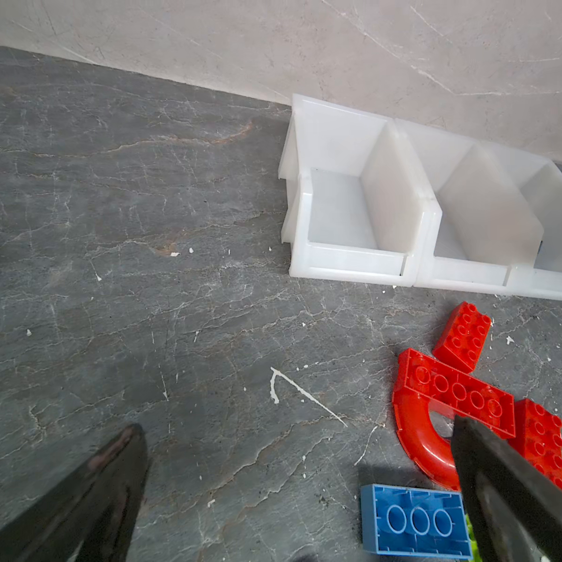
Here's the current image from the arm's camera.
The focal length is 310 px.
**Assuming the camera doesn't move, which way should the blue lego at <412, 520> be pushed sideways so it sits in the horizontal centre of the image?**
Left

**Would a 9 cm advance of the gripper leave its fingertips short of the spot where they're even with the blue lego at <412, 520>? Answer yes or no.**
No

